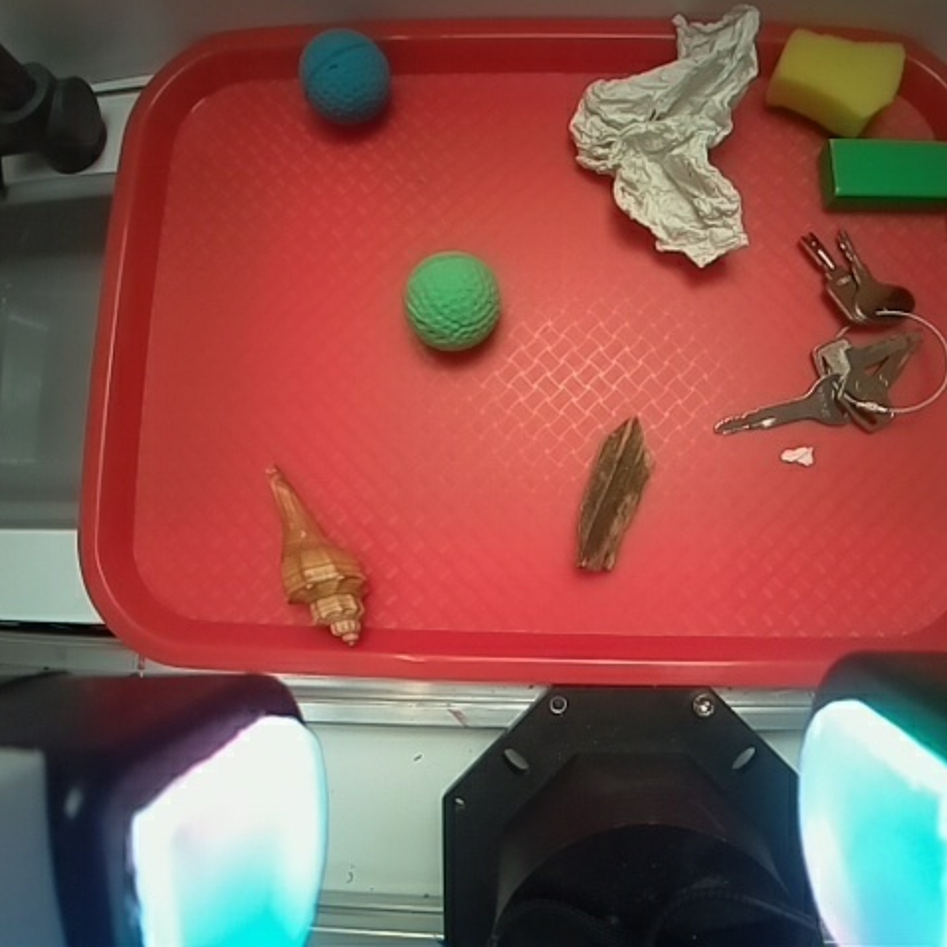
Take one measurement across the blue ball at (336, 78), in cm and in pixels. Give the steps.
Actual size ≈ 4.3 cm
Edge pixels: (300, 78), (391, 78)
Size in pixels = 391 - 300 = 91 px
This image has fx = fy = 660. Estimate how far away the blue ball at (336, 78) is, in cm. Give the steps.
Depth = focal length × actual size / size in pixels = 660 × 4.3 / 91 = 31.2 cm
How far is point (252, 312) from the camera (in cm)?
31.0
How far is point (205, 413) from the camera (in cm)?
30.8
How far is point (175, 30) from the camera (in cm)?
30.9
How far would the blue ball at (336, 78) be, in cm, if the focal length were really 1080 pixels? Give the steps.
Depth = focal length × actual size / size in pixels = 1080 × 4.3 / 91 = 51.0 cm
